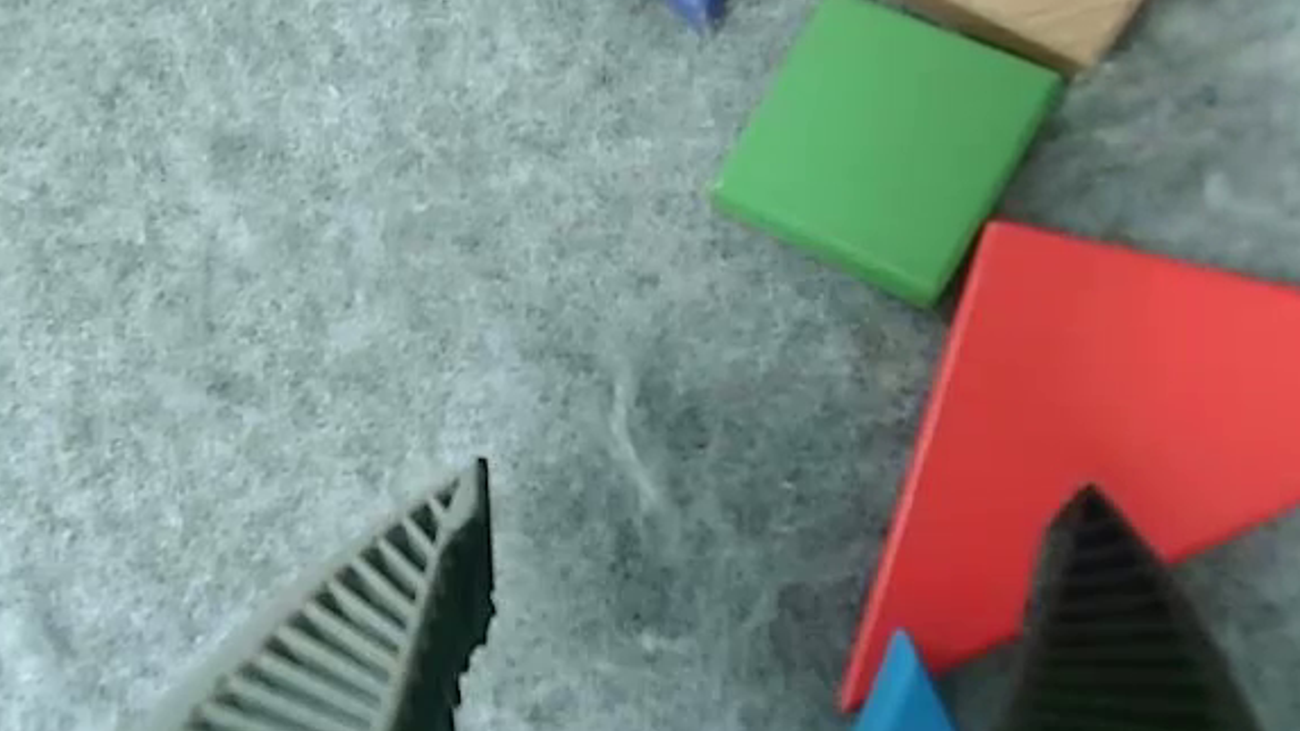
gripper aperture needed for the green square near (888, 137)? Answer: 34 millimetres
